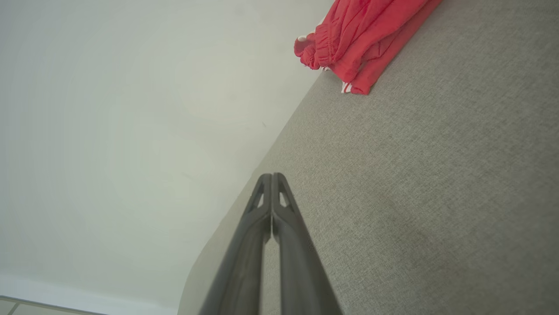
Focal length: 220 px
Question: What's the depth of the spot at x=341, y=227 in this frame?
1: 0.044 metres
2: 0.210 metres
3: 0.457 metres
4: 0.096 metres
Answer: 2: 0.210 metres

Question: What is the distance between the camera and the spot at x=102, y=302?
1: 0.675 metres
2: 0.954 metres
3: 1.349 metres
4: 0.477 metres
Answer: 2: 0.954 metres

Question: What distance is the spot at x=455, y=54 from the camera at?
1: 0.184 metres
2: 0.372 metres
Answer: 1: 0.184 metres

